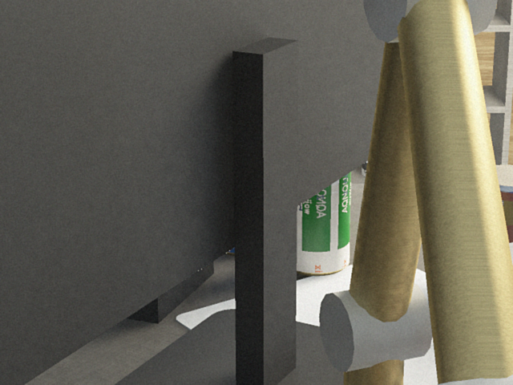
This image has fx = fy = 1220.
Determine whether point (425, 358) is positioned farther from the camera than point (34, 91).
Yes.

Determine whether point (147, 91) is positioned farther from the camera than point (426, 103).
Yes.

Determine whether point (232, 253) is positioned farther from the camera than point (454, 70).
Yes.

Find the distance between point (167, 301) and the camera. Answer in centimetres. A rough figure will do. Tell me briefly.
111 cm or so.

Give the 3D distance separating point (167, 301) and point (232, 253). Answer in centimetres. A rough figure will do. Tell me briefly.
Just about 15 cm.

